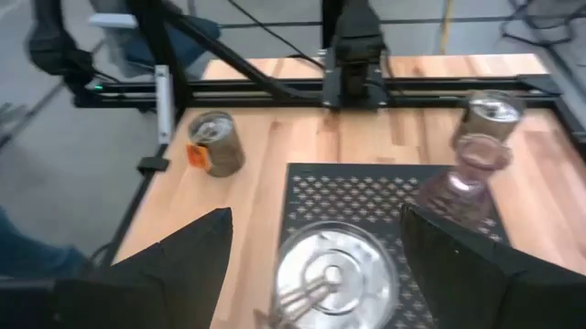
depth to the silver holder located at (334,269): 0.190 m.
depth at pixel (439,198): 0.275 m.
pixel (47,18) → the silver holder located at (334,269) length: 0.728 m.
camera range to pixel (572,161): 0.477 m.
